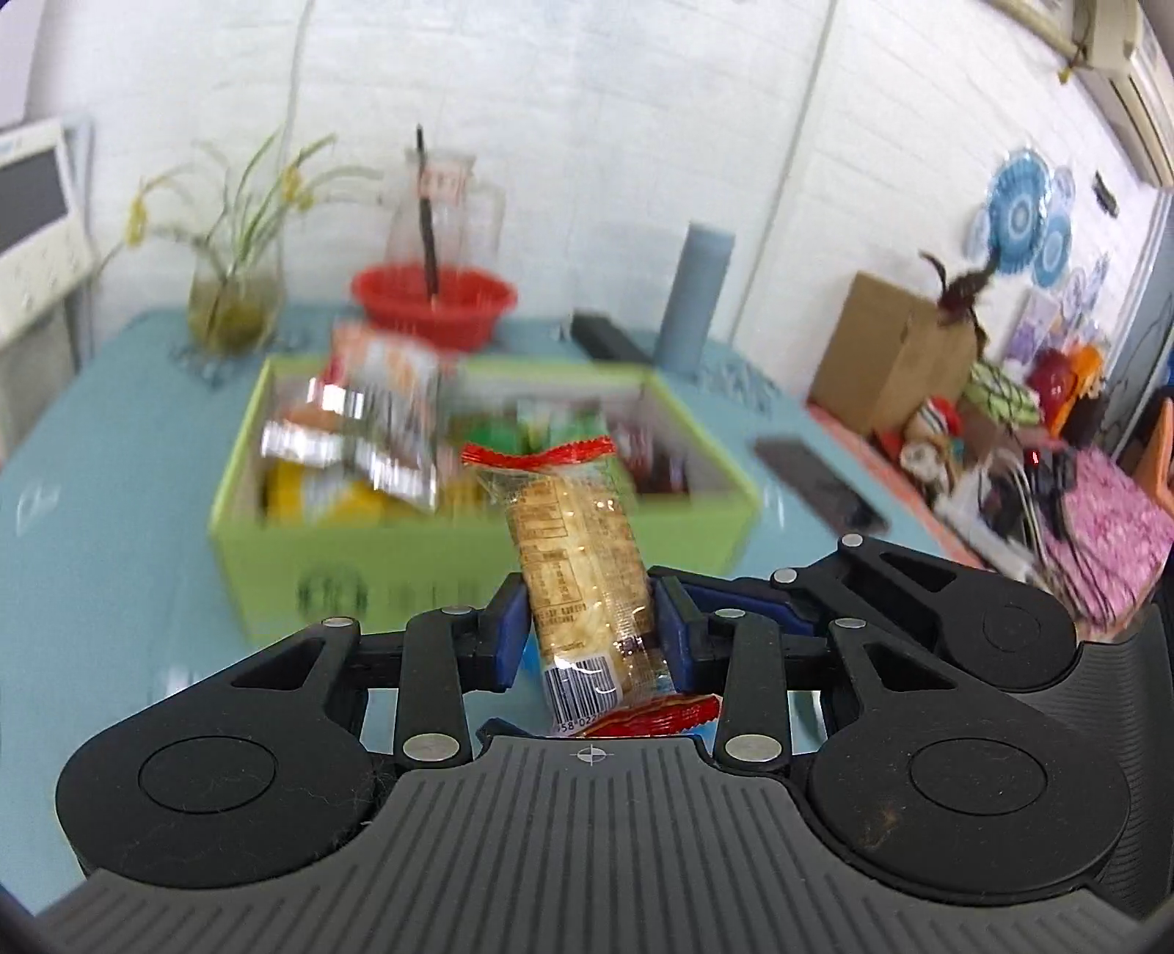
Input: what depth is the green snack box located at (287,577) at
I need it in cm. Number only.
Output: 21.5
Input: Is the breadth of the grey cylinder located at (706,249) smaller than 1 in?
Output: No
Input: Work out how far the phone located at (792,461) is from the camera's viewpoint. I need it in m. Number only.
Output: 0.535
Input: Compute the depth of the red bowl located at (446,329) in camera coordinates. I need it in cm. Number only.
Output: 52.6
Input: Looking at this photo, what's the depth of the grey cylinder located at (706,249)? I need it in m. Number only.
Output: 0.595
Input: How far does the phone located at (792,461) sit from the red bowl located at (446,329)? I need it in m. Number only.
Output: 0.375
